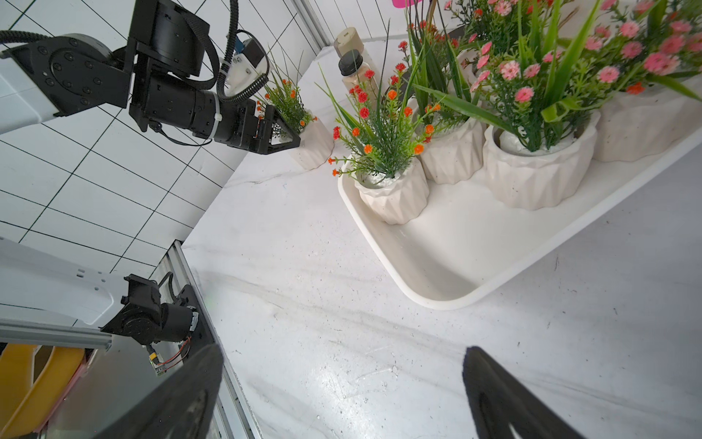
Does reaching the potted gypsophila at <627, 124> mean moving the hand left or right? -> right
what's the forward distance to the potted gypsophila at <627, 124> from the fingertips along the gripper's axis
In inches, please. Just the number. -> 6.7
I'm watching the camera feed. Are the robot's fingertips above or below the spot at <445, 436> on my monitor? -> above
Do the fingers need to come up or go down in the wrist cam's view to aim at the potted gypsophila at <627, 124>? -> up
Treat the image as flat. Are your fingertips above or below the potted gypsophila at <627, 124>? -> below
